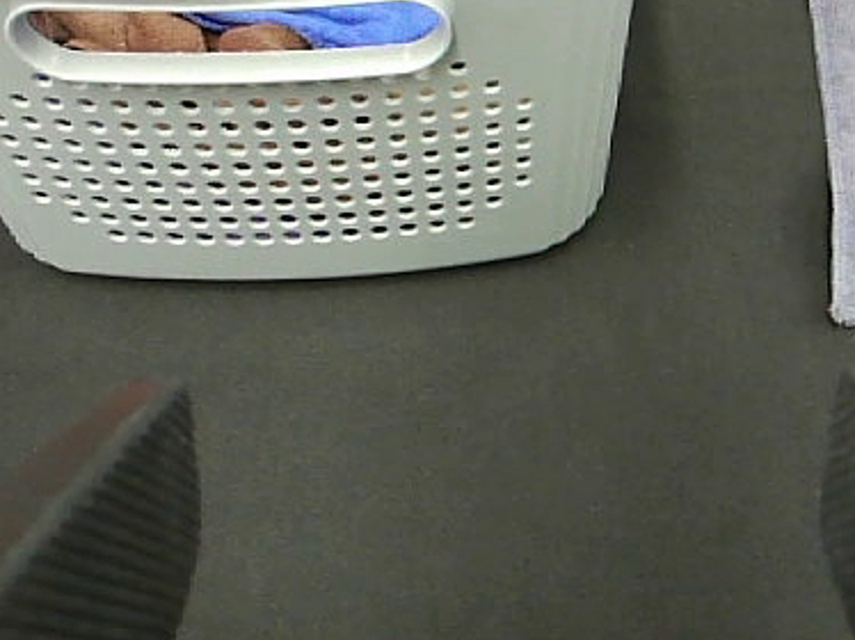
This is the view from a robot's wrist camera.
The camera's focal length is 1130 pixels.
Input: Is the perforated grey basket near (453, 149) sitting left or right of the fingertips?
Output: left
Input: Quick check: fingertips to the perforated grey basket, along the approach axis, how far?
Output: approx. 24.2 centimetres
